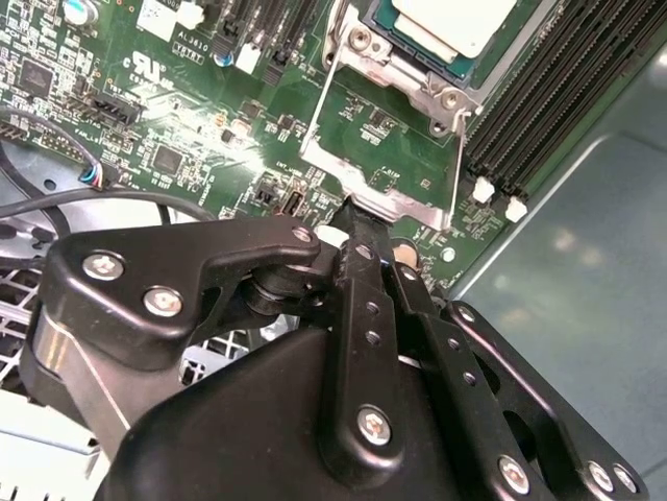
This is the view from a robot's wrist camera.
the spot at (167, 180) / the open cpu cover near (315, 125) distance = 7.4 cm.
the spot at (236, 406) / the spot at (594, 64) distance = 19.7 cm.
the spot at (463, 338) / the spot at (340, 324) distance = 3.3 cm.
the spot at (170, 330) / the spot at (631, 483) distance = 9.2 cm.
the spot at (236, 406) depth from viewpoint = 6.2 cm.
camera depth of the spot at (167, 180) = 19.3 cm.
camera depth of the spot at (340, 324) = 8.5 cm.
